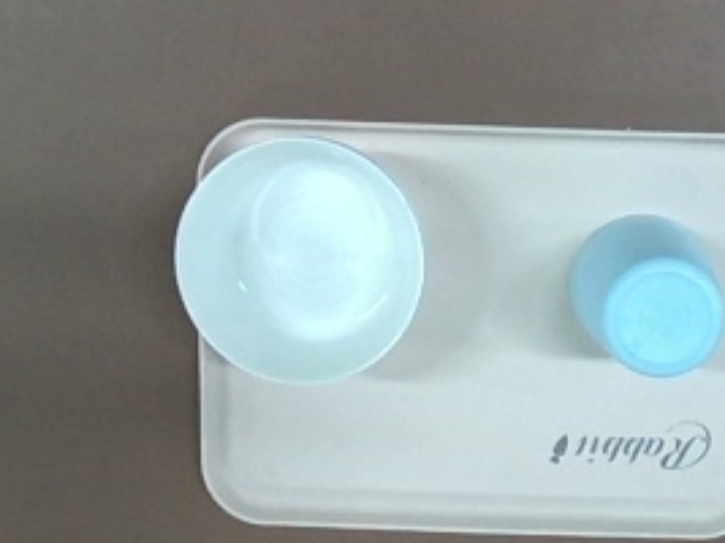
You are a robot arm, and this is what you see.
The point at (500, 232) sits 55.3 cm from the camera.
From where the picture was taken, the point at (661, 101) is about 53.3 cm away.
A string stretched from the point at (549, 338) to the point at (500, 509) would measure 10.1 cm.
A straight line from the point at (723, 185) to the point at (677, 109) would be 4.7 cm long.
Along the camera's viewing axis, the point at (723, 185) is 53.5 cm out.
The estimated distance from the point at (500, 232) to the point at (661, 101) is 10.7 cm.
